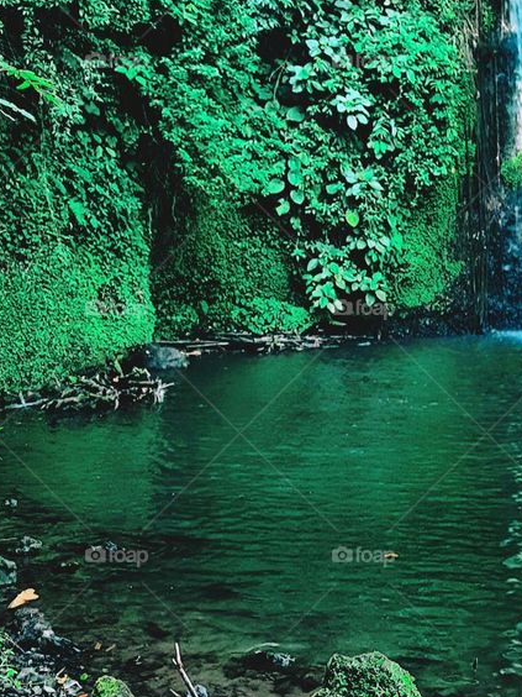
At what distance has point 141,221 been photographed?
1110cm

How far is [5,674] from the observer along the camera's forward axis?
429cm

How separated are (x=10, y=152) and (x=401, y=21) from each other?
19.7ft

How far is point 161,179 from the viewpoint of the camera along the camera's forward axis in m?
11.6

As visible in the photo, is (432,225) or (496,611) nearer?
(496,611)

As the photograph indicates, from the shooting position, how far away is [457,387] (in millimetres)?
9679

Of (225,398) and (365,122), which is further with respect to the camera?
(365,122)

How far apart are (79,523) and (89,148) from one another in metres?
5.00

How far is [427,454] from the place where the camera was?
752 cm

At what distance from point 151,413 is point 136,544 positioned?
3.52 m

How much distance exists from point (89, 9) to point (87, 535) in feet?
16.7

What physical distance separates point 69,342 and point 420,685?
6.16m

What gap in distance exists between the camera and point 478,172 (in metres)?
13.5

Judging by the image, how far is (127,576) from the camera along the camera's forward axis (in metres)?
5.49

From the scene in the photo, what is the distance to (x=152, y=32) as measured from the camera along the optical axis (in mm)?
11239

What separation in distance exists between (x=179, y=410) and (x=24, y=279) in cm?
185

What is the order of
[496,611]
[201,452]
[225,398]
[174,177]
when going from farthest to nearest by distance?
[174,177]
[225,398]
[201,452]
[496,611]

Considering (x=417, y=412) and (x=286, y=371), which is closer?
(x=417, y=412)

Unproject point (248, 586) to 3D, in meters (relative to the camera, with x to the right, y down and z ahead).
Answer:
(-0.05, 1.19, 5.32)

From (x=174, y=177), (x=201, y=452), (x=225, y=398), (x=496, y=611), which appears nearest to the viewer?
(x=496, y=611)

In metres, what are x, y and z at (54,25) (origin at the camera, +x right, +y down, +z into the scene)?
(-1.88, -2.95, 9.12)

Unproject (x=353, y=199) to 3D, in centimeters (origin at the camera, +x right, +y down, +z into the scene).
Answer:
(119, -191, 1274)

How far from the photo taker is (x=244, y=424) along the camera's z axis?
8636 millimetres
